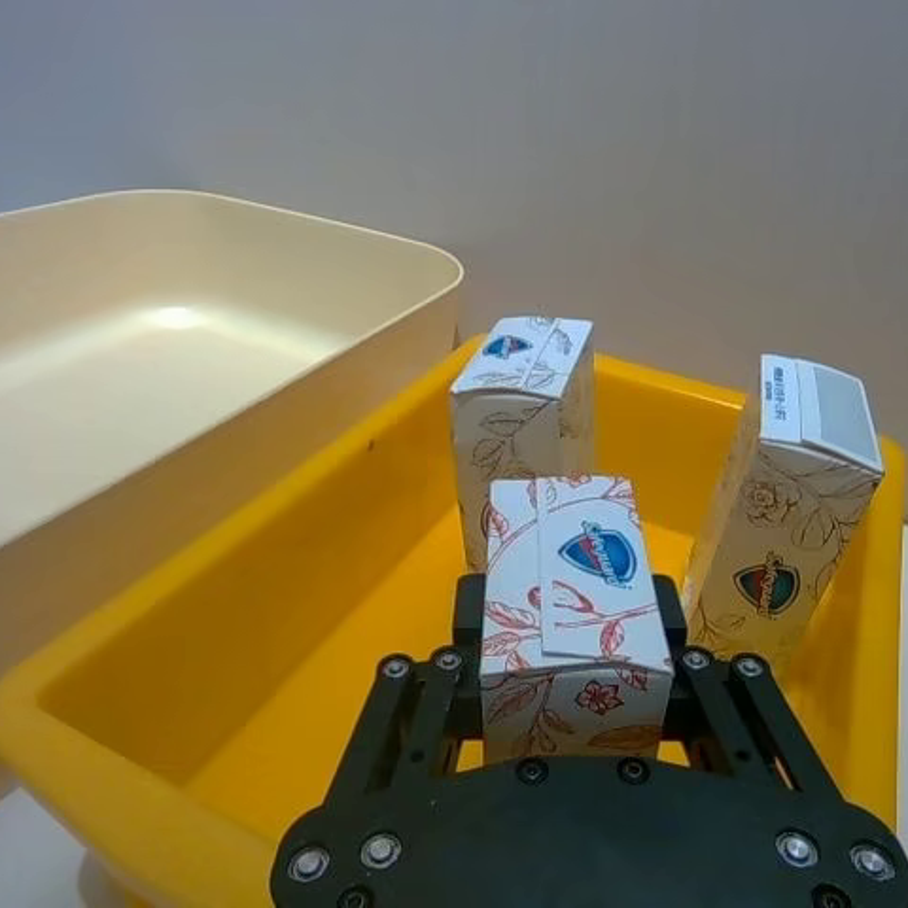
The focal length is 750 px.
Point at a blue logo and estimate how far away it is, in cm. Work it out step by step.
Pixel: (600, 549)
Edge pixels: (574, 537), (634, 569)
Span in the image = √((634 − 574)² + (569 − 537)²) = 68 px
Real span ≈ 1.4 cm
Depth = focal length × real span ÷ span in the image = 750 × 1.4 ÷ 68 = 15.4 cm
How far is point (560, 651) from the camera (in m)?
0.141
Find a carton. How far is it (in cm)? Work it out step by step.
Pixel: (576, 653)
Edge pixels: (485, 621), (659, 615)
Span in the image = √((659 − 485)² + (621 − 615)²) = 174 px
Real span ≈ 3.4 cm
Depth = focal length × real span ÷ span in the image = 750 × 3.4 ÷ 174 = 14.7 cm
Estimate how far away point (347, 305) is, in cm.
43.8
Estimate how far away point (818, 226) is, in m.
0.321
